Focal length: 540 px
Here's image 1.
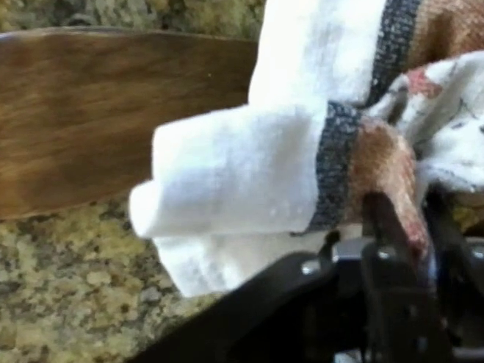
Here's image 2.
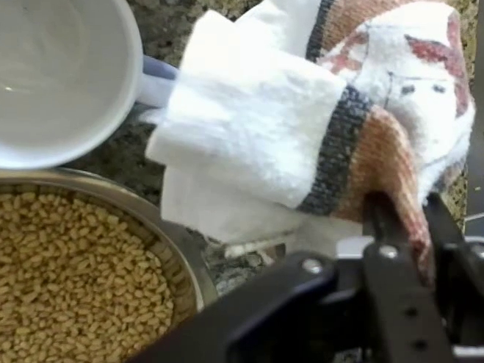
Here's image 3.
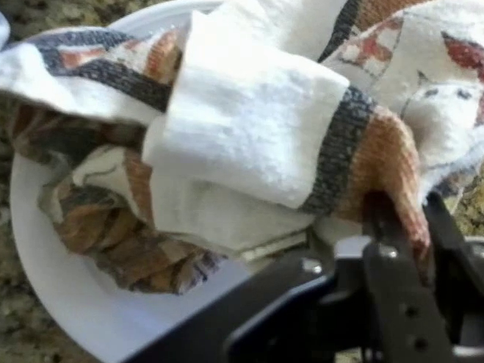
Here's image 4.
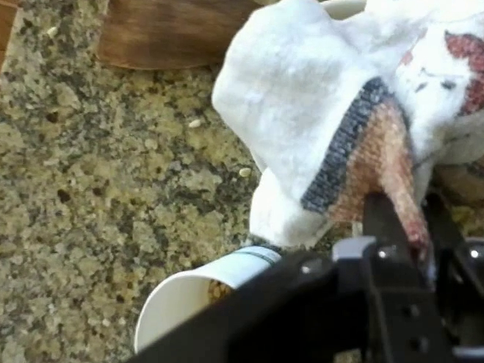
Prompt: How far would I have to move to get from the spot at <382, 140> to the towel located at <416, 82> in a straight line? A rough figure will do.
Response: 2 cm

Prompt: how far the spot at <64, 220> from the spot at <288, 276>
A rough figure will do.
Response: 36 cm

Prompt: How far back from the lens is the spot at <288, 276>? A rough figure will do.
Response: 12 cm

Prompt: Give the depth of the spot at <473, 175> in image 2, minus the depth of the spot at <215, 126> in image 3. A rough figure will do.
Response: 55 cm

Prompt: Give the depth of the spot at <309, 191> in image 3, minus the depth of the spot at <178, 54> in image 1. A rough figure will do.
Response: -7 cm

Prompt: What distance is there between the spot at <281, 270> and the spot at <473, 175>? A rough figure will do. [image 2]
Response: 65 cm

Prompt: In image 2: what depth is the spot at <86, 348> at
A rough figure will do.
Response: 41 cm

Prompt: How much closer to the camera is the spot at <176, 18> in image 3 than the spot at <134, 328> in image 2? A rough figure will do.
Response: 18 cm

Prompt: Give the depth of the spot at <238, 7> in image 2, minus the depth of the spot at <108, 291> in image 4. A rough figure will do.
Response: -7 cm

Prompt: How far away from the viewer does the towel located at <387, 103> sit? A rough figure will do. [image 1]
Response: 15 cm

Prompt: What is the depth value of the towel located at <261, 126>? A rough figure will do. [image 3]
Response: 15 cm

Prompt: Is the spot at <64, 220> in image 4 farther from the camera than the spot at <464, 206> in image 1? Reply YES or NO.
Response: YES

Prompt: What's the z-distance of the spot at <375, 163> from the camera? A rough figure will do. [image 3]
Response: 14 cm

